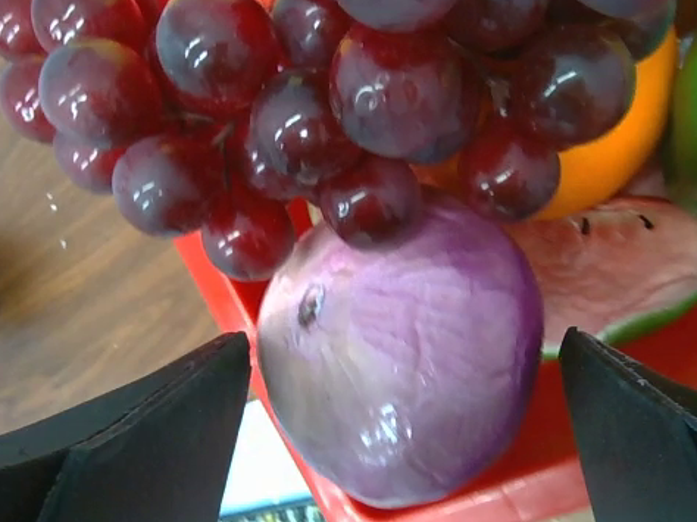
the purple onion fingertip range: 1.3 inches
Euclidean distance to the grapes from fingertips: 3.2 inches
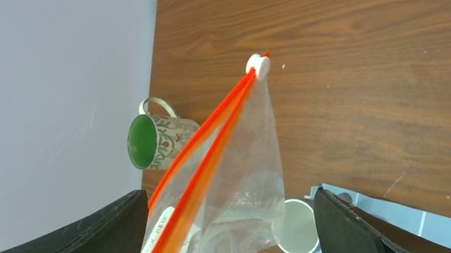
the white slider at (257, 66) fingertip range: 3.6 inches
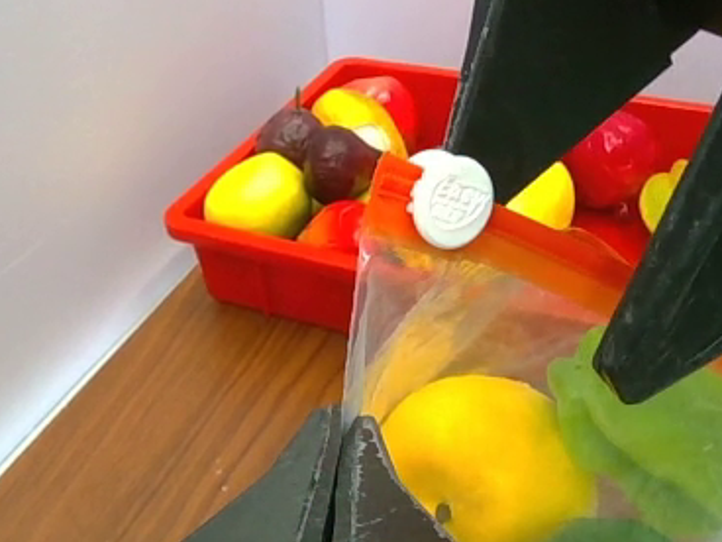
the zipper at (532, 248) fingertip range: 2.0 inches
